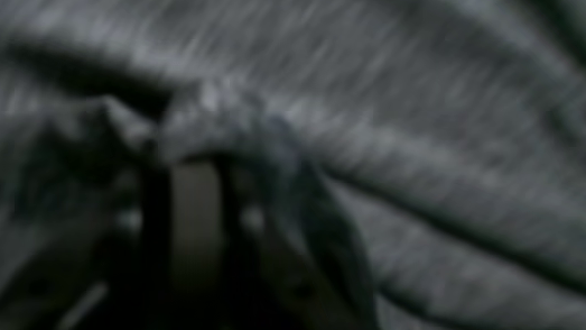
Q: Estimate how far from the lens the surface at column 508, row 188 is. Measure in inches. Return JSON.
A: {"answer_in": 8.8}
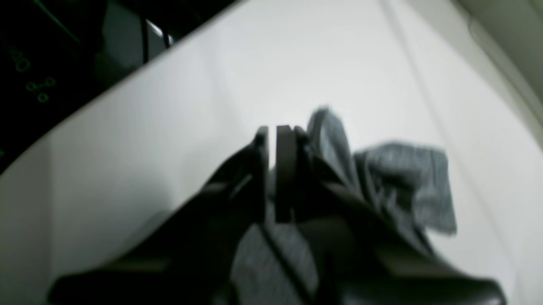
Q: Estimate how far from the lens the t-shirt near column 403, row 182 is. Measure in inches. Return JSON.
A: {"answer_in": 10.9}
